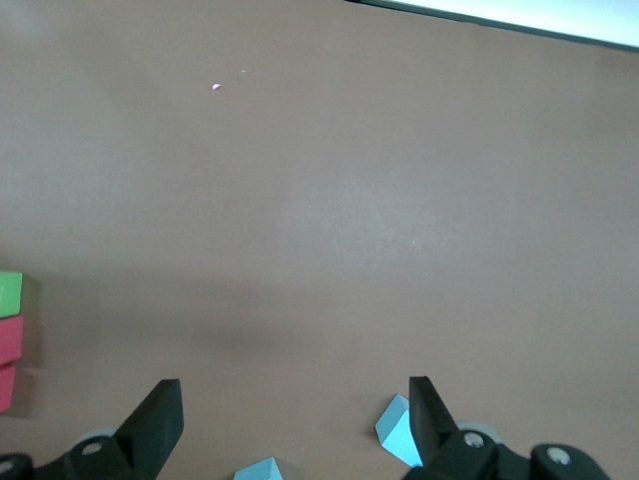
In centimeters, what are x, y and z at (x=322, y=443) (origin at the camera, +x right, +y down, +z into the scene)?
(0.2, 29.7, 56.6)

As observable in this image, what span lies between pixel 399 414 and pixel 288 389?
0.534 feet

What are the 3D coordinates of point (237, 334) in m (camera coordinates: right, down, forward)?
(-0.124, 0.136, 0.565)

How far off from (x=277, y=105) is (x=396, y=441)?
49.5 cm

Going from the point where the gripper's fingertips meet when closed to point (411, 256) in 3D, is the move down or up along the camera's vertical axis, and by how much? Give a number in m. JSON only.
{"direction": "up", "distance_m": 0.038}

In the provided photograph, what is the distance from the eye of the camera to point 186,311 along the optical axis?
563mm

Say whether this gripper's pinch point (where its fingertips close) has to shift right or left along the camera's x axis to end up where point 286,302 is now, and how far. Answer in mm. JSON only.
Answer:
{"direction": "left", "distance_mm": 42}

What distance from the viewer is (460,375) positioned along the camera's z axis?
0.571m

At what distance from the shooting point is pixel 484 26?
0.578 metres

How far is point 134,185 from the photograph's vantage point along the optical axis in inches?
22.15

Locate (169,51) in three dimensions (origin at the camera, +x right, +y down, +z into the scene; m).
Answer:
(-0.226, -0.281, 0.566)

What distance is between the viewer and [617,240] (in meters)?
0.577

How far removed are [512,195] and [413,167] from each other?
155 mm

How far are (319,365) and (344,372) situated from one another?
0.038 metres

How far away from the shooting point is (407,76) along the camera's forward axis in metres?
0.574

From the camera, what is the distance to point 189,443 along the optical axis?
562 millimetres

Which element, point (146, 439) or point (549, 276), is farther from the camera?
point (549, 276)

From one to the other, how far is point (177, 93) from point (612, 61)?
0.655 metres

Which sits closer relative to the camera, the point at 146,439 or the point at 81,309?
the point at 146,439

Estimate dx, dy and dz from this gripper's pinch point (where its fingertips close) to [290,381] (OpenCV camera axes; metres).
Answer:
(-0.036, 0.145, 0.402)

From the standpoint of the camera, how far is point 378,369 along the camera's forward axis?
0.568 metres

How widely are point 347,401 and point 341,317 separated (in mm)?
124

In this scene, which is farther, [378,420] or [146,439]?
[378,420]

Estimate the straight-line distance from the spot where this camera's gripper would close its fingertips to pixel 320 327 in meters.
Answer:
0.409

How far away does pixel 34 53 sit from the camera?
56.1 cm
